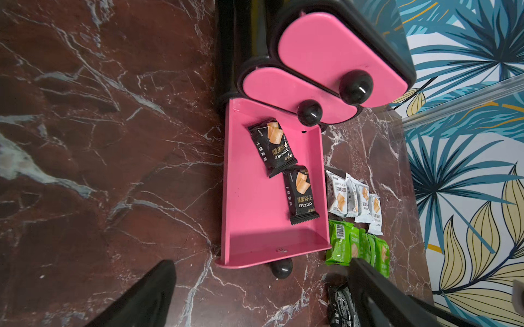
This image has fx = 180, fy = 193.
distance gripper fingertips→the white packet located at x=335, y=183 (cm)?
30.2 cm
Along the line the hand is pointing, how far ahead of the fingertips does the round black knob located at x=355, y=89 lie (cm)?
12.2 cm
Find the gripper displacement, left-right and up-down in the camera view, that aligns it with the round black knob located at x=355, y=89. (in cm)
Right by 8.9 cm, then up by 6.8 cm
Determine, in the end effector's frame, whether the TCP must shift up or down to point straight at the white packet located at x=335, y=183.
Down
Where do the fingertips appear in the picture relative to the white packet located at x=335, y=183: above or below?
Below
